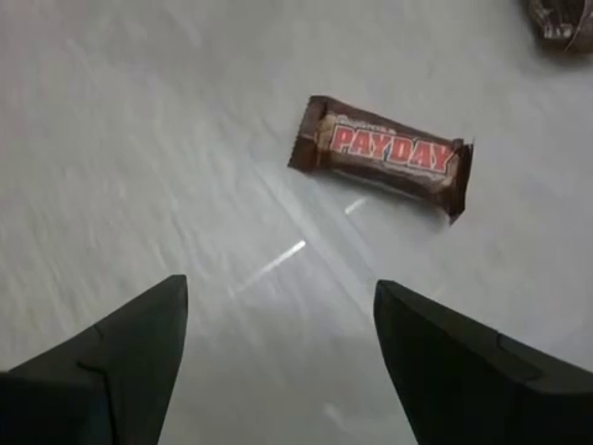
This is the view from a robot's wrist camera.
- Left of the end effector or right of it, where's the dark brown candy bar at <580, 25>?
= right
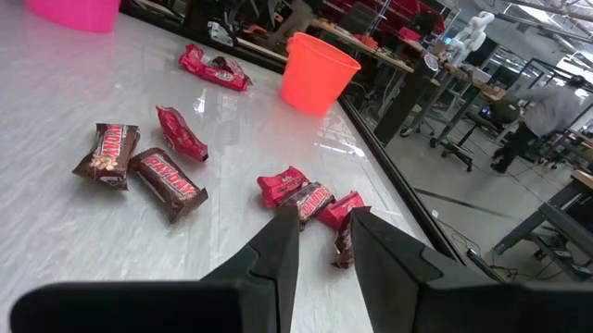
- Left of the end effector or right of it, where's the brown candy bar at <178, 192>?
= left
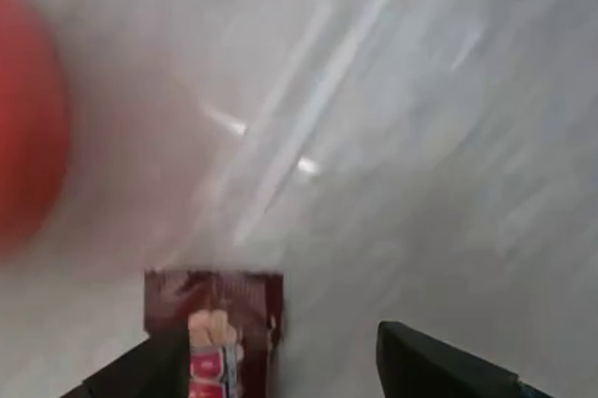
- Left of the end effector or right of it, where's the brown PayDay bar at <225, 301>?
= left
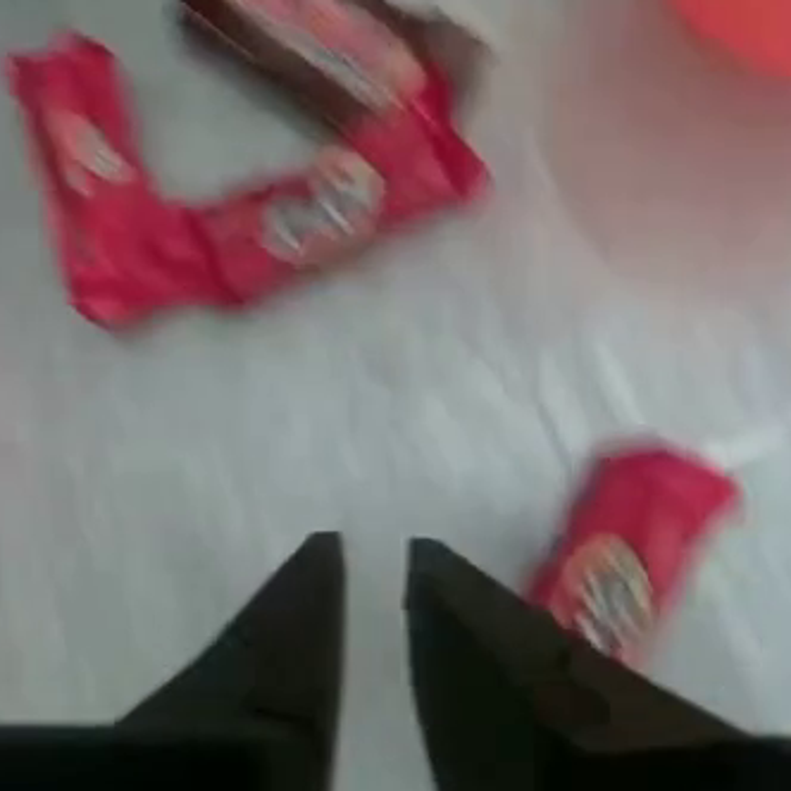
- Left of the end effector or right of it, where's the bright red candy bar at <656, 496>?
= right
